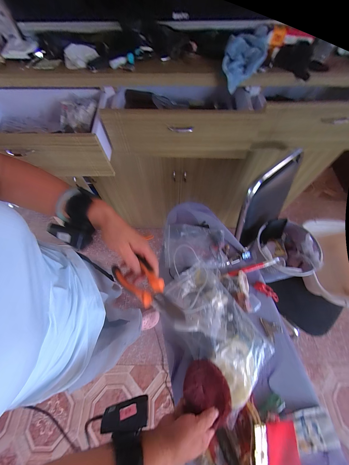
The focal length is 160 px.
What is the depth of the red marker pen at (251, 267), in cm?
46.8
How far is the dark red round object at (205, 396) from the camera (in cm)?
30.3
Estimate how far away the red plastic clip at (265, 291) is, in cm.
43.9
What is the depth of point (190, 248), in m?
0.47
